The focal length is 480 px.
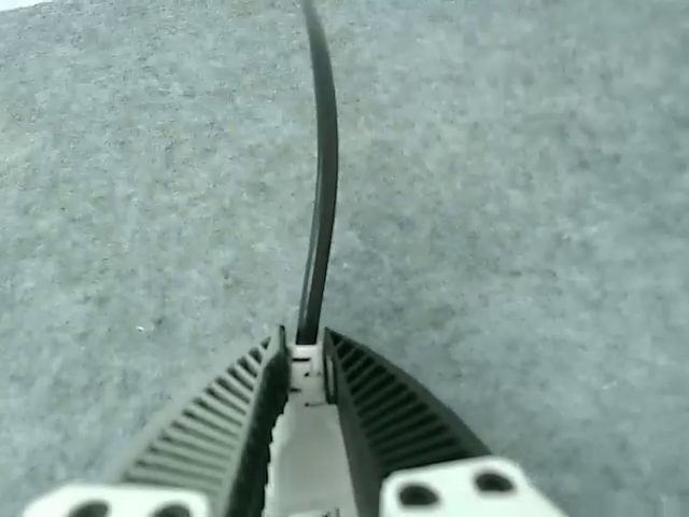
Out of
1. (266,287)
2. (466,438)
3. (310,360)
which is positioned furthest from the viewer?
(266,287)

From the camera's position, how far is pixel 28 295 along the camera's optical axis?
17.8cm

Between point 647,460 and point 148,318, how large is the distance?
17.0 cm

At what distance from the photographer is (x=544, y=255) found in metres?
0.18

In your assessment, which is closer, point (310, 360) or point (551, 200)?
point (310, 360)

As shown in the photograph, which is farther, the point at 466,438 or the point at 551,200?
the point at 551,200

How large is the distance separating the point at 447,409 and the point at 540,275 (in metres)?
0.10

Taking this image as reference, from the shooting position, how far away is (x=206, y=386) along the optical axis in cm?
10.5

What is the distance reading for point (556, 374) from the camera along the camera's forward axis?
0.529 feet

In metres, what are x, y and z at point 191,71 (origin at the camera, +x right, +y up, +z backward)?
(-0.067, 0.085, -0.219)

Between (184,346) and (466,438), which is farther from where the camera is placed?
(184,346)

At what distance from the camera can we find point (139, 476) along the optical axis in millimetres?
80

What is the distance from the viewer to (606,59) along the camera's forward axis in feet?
0.70

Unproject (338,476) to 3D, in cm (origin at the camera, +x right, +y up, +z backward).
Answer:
(-0.1, -5.5, -12.4)

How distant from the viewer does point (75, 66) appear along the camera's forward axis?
224 mm

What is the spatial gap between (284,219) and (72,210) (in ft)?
0.28

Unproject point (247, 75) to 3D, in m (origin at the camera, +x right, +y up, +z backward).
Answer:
(-0.042, 0.082, -0.216)

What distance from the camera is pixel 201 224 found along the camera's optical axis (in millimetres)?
188

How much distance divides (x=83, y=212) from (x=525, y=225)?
0.561 ft

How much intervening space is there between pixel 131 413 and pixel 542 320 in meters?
0.14

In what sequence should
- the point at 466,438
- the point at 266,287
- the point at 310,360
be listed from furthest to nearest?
the point at 266,287 → the point at 310,360 → the point at 466,438

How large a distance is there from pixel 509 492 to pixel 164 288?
14.0cm

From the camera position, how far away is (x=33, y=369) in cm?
16.7
